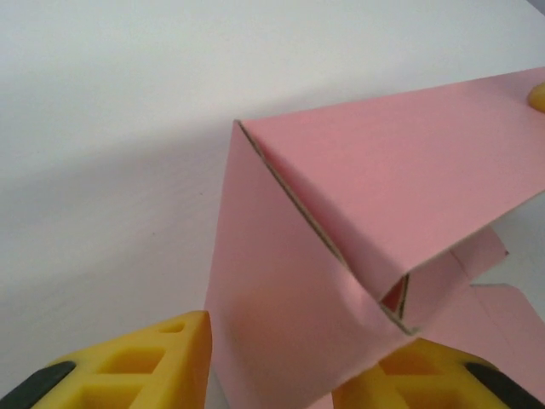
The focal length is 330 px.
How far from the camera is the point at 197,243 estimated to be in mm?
152

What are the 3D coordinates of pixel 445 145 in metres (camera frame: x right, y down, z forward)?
(0.038, -0.013, 0.071)

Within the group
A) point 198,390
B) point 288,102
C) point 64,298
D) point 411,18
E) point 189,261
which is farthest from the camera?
point 411,18

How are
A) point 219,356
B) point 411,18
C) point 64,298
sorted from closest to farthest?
1. point 219,356
2. point 64,298
3. point 411,18

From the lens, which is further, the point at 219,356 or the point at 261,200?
the point at 219,356

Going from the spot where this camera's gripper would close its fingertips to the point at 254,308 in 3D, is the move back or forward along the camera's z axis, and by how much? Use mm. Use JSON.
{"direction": "back", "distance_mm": 19}

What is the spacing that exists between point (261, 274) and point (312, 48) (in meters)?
0.231

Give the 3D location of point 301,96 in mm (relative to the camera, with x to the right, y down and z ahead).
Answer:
(22, -72, 223)

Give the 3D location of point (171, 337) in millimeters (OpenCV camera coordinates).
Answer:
(-22, 30, 74)

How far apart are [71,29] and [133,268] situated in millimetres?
142

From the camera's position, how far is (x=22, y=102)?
154mm

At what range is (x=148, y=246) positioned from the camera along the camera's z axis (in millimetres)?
144

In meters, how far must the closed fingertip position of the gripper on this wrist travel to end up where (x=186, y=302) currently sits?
0.059

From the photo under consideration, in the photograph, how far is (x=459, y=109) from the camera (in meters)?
0.084

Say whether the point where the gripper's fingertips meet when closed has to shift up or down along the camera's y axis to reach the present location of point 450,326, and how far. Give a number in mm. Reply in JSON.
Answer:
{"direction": "down", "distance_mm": 29}

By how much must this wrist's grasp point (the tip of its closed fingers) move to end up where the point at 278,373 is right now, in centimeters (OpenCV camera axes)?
(0.0, 0.2, -2.1)

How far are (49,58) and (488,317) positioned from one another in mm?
271

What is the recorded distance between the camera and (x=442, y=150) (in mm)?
69

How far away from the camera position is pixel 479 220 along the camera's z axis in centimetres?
5.6

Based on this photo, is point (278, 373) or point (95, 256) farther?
point (95, 256)

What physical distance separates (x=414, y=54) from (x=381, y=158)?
0.294 meters

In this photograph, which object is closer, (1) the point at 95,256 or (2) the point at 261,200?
(2) the point at 261,200

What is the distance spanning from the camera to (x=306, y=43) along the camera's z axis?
0.828 feet

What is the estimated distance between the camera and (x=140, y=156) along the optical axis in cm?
16.2

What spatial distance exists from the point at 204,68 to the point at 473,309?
209 mm

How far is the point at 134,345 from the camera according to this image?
2.79 inches

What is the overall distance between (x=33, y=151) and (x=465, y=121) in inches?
6.51
